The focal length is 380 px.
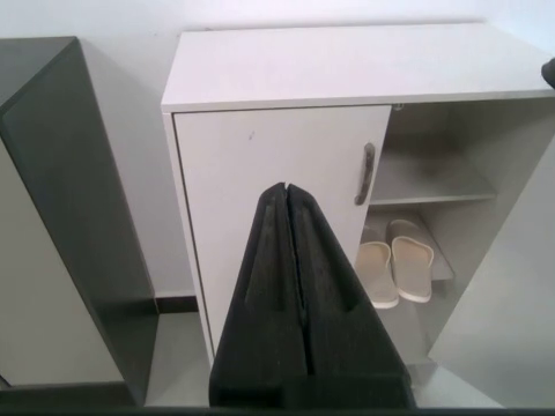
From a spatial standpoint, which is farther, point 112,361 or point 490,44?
point 112,361

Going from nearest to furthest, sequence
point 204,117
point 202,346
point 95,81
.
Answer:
point 204,117 → point 95,81 → point 202,346

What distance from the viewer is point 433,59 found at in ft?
1.639

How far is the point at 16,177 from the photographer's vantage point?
0.424 metres

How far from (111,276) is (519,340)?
0.711 m

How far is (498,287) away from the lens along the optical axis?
63.2 cm

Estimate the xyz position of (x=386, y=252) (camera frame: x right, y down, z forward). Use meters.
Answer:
(0.209, 0.086, 0.755)

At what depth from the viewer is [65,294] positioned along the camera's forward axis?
56.7 cm

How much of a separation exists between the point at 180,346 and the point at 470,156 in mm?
795

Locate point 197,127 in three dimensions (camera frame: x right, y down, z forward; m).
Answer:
(-0.086, -0.086, 0.408)

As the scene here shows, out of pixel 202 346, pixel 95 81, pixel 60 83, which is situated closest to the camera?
pixel 60 83

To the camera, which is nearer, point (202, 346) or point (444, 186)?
point (444, 186)

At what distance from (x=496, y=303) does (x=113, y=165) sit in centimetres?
71.8

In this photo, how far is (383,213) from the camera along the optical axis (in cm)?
87.1

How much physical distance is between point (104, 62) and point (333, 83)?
401 mm

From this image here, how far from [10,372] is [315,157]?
726 mm

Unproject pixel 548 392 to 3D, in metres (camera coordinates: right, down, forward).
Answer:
(0.455, 0.311, 0.670)

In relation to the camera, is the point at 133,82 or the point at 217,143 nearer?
the point at 217,143

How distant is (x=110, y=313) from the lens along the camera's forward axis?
0.674 meters

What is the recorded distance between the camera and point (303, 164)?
45.7cm

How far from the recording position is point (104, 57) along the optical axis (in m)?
0.607

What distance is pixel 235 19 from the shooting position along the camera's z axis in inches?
23.38

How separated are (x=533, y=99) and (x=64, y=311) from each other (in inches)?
29.37
